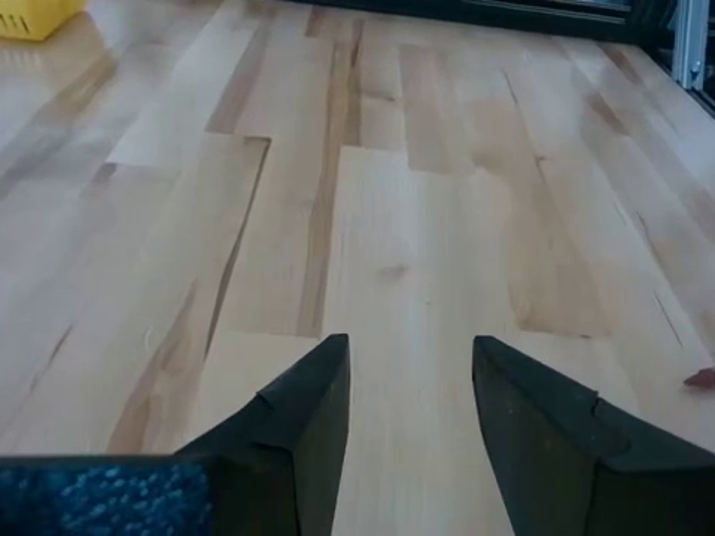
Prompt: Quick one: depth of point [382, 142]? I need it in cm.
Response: 31.9cm

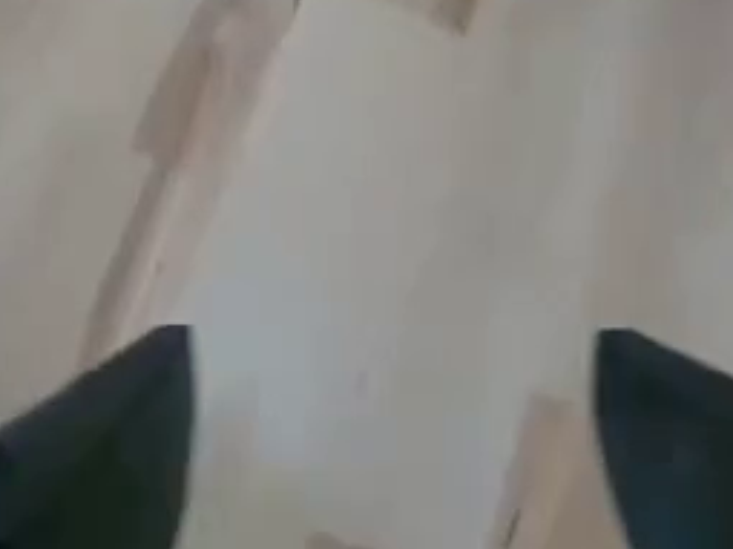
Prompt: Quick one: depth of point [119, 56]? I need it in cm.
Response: 21.2cm

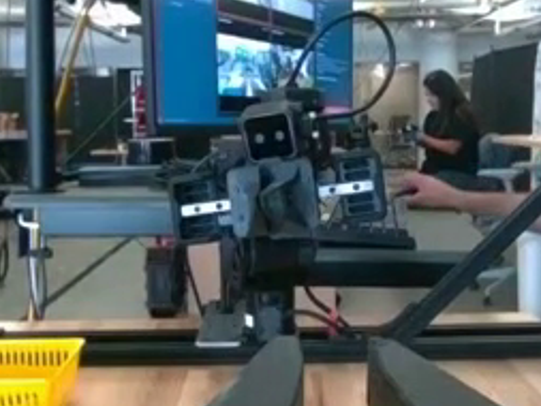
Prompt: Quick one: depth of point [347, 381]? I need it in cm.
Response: 69.4cm

